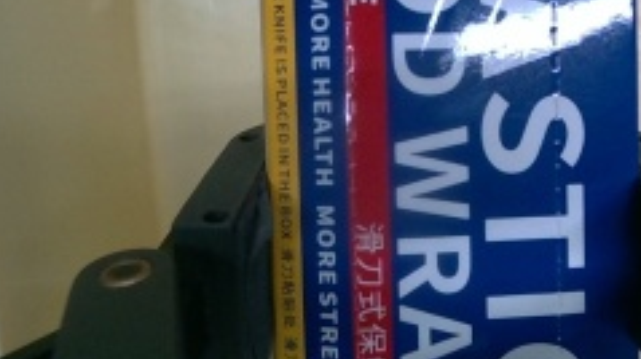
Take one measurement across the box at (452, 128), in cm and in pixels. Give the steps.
Physical size ≈ 5.2 cm
Edge pixels: (269, 128), (634, 128)
Size in the image = 634 - 269 = 365 px
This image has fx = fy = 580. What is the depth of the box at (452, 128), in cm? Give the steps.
Depth = focal length × physical size / size in the image = 580 × 5.2 / 365 = 8.3 cm
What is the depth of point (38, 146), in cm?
15.8
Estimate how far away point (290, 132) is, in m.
0.081
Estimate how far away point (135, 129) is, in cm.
25.6
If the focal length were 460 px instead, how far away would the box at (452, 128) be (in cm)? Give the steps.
Depth = focal length × physical size / size in the image = 460 × 5.2 / 365 = 6.6 cm
